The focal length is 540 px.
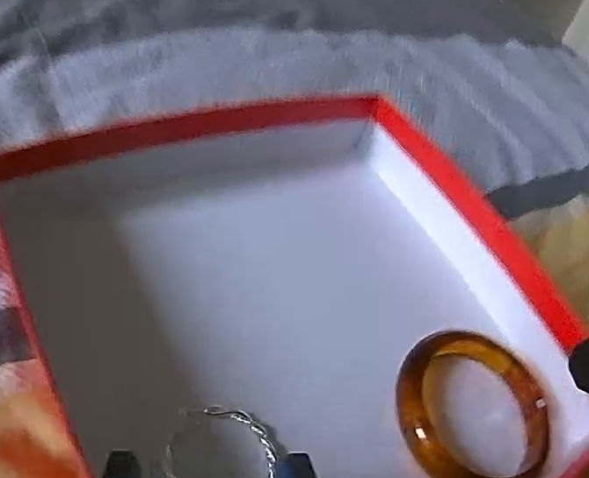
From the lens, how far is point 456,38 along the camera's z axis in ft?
1.64

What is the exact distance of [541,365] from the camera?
0.772 feet

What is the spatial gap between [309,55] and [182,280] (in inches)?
8.72

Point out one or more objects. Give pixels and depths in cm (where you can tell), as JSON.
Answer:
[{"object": "red box", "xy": [486, 221], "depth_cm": 25.3}, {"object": "thin twisted silver bracelet", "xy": [266, 441]}]

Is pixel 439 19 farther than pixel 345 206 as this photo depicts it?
Yes

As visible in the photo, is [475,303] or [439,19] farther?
[439,19]

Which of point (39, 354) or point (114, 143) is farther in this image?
point (114, 143)

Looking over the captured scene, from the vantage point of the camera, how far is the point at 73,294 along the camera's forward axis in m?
0.19

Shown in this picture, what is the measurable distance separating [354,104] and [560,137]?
0.763ft

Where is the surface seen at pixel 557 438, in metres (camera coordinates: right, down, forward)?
(0.123, 0.084, 0.215)

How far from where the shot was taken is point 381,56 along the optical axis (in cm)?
40.6

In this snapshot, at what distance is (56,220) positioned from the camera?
8.39 inches

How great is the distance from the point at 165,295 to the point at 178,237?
3.1 cm

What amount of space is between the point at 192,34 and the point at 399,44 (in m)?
0.18

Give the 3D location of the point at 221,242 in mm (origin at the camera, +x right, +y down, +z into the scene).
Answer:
(-31, 2, 235)

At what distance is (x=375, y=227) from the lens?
0.27 m

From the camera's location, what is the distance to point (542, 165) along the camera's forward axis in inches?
14.69

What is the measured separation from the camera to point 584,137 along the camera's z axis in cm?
43.3
